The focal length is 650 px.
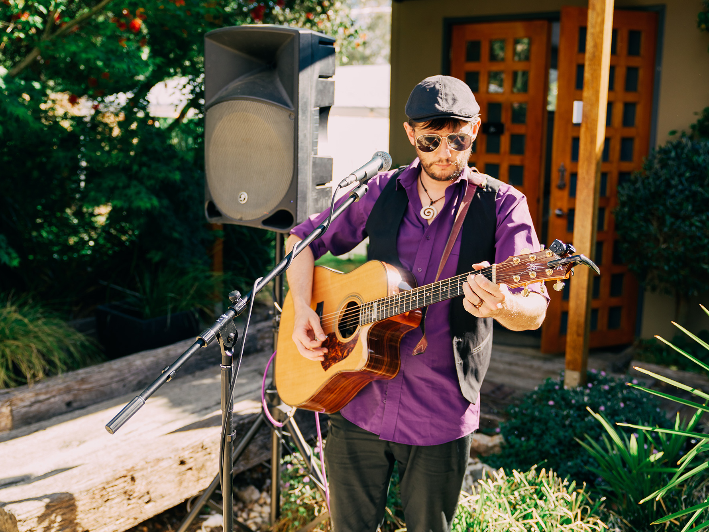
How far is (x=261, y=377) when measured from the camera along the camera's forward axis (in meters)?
3.52

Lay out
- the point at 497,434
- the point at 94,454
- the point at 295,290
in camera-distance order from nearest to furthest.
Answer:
the point at 295,290, the point at 94,454, the point at 497,434

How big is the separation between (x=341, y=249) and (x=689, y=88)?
3315 millimetres

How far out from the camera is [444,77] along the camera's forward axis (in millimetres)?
1692

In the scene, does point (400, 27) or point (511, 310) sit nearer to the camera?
point (511, 310)

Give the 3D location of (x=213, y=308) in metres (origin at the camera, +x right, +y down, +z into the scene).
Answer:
(-0.98, 0.29, 4.52)

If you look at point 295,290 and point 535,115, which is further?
point 535,115

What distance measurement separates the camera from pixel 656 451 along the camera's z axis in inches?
107

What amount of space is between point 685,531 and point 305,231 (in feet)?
4.60

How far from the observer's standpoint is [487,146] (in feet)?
15.7

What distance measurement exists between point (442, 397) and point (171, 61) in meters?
3.32

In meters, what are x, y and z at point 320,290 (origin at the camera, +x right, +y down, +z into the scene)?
(-0.11, 0.08, 2.12)

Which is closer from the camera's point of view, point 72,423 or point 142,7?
point 72,423

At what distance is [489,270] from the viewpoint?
1.53m

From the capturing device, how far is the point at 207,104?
2.57 metres

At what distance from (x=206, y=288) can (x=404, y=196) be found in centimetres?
281

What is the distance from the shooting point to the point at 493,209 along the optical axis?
1.72 meters

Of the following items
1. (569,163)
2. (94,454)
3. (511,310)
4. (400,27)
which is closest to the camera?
(511,310)

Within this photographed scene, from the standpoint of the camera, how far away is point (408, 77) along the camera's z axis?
5127mm

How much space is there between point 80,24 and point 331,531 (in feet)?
10.4

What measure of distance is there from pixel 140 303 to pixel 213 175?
1938 millimetres

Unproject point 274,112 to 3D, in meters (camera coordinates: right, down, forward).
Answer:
(-0.29, -0.56, 2.35)

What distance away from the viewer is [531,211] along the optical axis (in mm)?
4688
